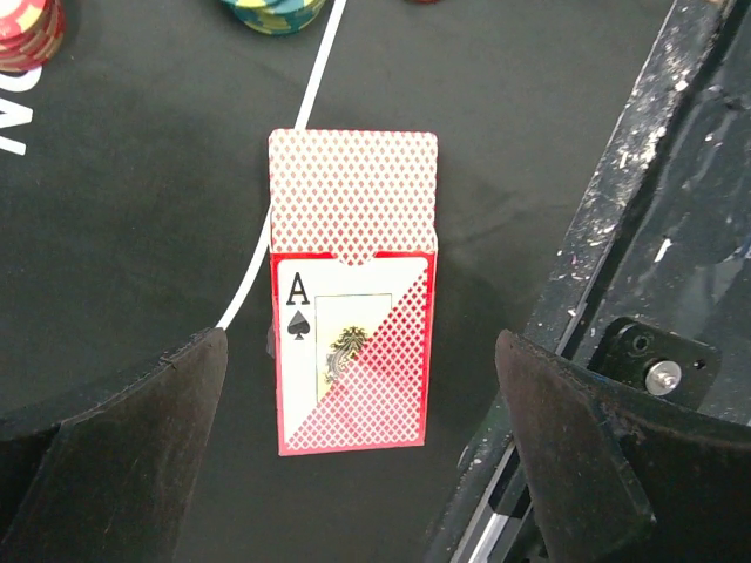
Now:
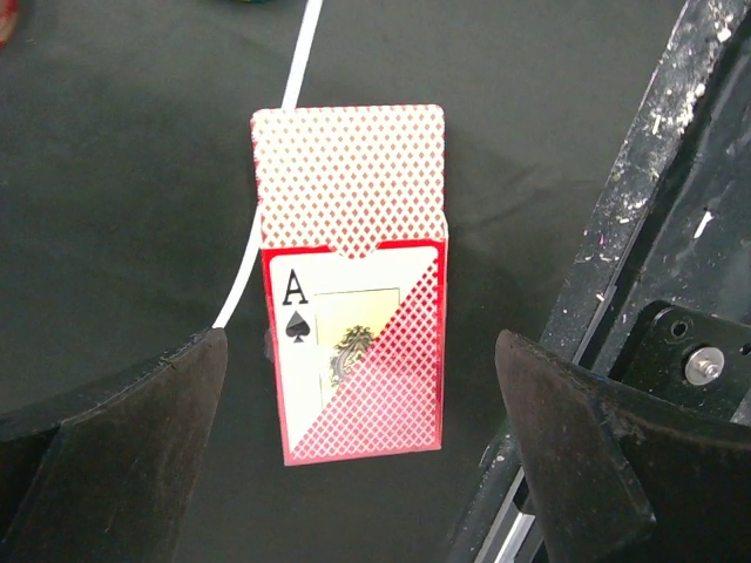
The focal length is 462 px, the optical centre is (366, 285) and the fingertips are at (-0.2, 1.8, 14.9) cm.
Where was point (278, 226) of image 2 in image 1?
[286, 233]
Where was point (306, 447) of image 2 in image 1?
[300, 438]
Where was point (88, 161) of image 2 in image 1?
[115, 166]
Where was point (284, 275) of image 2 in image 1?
[289, 277]
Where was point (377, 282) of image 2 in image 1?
[372, 287]
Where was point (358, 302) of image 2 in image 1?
[354, 304]
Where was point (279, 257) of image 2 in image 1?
[286, 261]
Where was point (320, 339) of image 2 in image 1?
[319, 337]
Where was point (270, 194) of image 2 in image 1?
[281, 204]
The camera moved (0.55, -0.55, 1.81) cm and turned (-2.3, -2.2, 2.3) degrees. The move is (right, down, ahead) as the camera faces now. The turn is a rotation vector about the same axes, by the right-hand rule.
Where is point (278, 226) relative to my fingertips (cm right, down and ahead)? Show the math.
In image 1: (286, 233)
Lens distortion: small
Corrected for the turn = (286, 233) rotated by (2.3, 2.2, -2.3) degrees = (301, 217)
Shift in x = 301 - 278 = 23 px
Pixels from centre = 301 - 366 = -65 px
Depth = (focal length * move right - pixels from centre * move ahead) / shift = (462 * 0.55 - (-65) * 1.81) / 23 = (254.1 - (-117.65)) / 23 = 371.75 / 23 = 16.2 cm
Right of the camera = (x - centre x) * depth / focal length = (278 - 366) * 16.2 / 462 = -3.1 cm
Down from the camera = (y - centre y) * depth / focal length = (226 - 285) * 16.2 / 462 = -2.1 cm
Offset = (right, down, depth) - fingertips = (-3.1, -2.1, 16.2) - (-0.2, 1.8, 14.9) = (-2.9, -3.9, 1.3) cm
Between the fingers? no
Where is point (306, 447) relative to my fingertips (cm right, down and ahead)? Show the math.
In image 1: (300, 438)
Lens distortion: small
Corrected for the turn = (300, 438) rotated by (2.3, 2.2, -2.3) degrees = (324, 419)
Shift in y = 419 - 447 = -28 px
Pixels from centre = 419 - 285 = 134 px
Depth = (focal length * move down - pixels from centre * move ahead) / shift = (462 * (-0.55) - 134 * 1.81) / (-28) = (-254.1 - 242.54) / (-28) = -496.64 / (-28) = 17.7 cm
Right of the camera = (x - centre x) * depth / focal length = (306 - 366) * 17.7 / 462 = -2.3 cm
Down from the camera = (y - centre y) * depth / focal length = (447 - 285) * 17.7 / 462 = 6.2 cm
Offset = (right, down, depth) - fingertips = (-2.3, 6.2, 17.7) - (-0.2, 1.8, 14.9) = (-2.1, 4.4, 2.8) cm
Between the fingers? no
